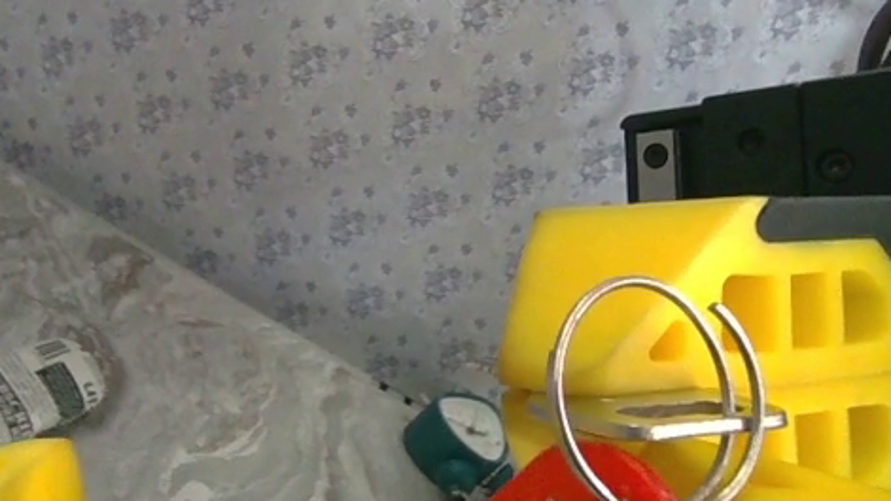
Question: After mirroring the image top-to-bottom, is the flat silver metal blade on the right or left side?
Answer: right

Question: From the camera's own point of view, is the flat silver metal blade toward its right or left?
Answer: right

